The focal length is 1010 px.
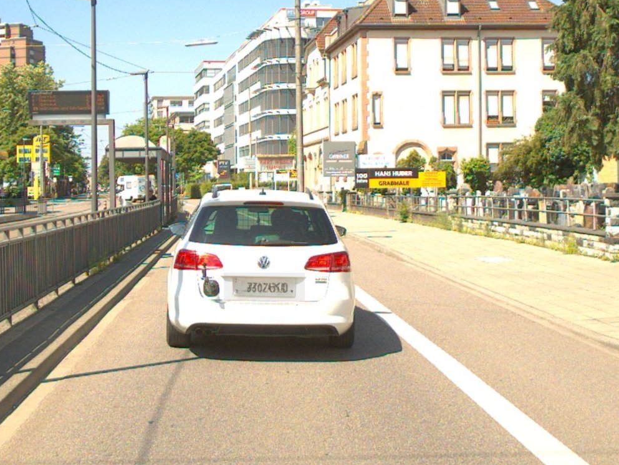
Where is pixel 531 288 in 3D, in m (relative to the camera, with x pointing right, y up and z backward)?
(3.17, -0.76, -14.66)

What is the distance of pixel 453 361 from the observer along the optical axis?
8.87m

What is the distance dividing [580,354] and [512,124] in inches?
2366

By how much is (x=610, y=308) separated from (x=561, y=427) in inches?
236

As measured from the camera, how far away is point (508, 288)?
48.9 feet

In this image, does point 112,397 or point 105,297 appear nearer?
point 112,397

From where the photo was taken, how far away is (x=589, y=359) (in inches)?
361

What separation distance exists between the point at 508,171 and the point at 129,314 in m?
45.9

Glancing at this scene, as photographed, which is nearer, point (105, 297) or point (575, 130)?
point (105, 297)

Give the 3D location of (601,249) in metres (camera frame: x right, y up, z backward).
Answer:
(5.36, -0.29, -18.92)

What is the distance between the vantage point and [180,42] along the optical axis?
5175 centimetres

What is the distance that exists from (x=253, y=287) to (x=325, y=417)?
6.13 ft

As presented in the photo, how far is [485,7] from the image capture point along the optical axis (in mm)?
68535

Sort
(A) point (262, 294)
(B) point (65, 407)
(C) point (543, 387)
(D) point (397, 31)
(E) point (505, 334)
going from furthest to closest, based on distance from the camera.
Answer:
(D) point (397, 31)
(E) point (505, 334)
(A) point (262, 294)
(C) point (543, 387)
(B) point (65, 407)

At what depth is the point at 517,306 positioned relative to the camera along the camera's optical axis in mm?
13164

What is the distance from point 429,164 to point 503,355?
4714 cm

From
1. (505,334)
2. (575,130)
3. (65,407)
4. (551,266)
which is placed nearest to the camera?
(65,407)

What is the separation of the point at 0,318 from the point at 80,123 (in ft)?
39.2

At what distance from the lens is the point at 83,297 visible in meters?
12.6

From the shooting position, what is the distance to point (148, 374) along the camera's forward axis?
26.2 ft

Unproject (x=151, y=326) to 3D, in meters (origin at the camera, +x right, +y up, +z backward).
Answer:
(-1.70, -0.96, -10.82)

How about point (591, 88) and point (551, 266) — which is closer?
point (551, 266)

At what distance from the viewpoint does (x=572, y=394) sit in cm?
762
